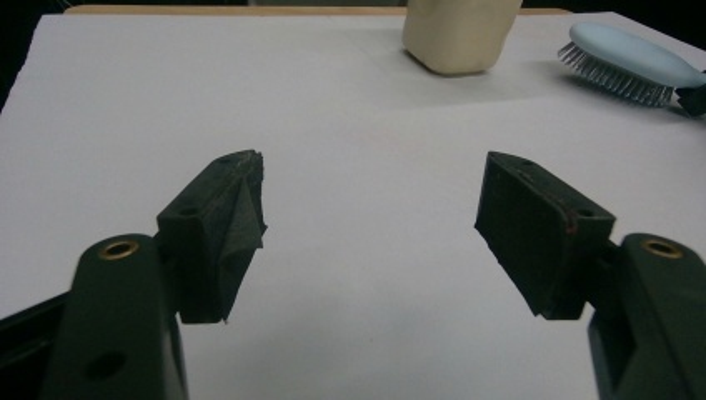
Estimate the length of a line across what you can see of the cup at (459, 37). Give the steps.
True size ≈ 9.4 cm
Edges: (403, 37), (505, 37)
Size in the image = 505 - 403 = 102 px
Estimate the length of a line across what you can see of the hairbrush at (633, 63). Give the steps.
True size ≈ 6.4 cm
Edges: (618, 96), (645, 40)
Size in the image = √((645 - 618)² + (96 - 40)²) = 62 px
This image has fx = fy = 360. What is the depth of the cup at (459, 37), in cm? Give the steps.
Distance = focal length · true size / size in the image = 360 · 9.4 / 102 = 33.2 cm
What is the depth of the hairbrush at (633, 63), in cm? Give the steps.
Distance = focal length · true size / size in the image = 360 · 6.4 / 62 = 37.2 cm
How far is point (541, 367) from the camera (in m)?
0.150
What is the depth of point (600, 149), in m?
0.286
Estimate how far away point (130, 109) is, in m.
0.246
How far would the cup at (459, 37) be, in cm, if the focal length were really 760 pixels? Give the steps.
Distance = focal length · true size / size in the image = 760 · 9.4 / 102 = 70.0 cm
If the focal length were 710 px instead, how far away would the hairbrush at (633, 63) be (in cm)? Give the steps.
Distance = focal length · true size / size in the image = 710 · 6.4 / 62 = 73.3 cm
